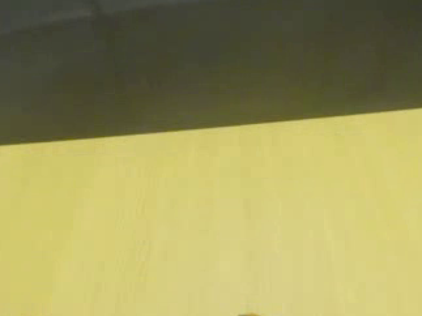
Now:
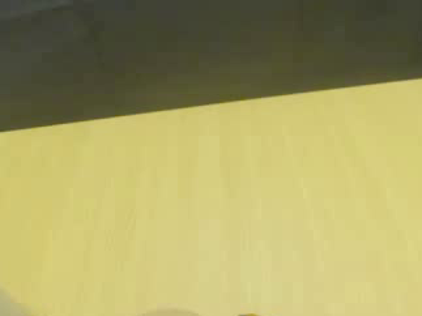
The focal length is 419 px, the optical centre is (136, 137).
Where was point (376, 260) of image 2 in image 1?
[396, 293]
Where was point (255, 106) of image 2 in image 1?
[276, 128]
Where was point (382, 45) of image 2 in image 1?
[406, 69]
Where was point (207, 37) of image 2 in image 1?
[229, 55]
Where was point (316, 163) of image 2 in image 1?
[338, 191]
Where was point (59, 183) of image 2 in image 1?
[72, 201]
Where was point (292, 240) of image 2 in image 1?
[311, 271]
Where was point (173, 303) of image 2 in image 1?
out of view
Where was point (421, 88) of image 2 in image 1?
out of view
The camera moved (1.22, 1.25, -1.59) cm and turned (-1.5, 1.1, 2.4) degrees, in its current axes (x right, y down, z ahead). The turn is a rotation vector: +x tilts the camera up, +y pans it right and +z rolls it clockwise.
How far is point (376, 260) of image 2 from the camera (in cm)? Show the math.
Match in image 1: (396, 293)
Lens distortion: too large to triangulate
Depth by eye ≈ 31.0 cm
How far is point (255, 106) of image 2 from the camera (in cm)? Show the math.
Match in image 1: (276, 128)
Lens distortion: too large to triangulate
Depth by eye ≈ 56.4 cm
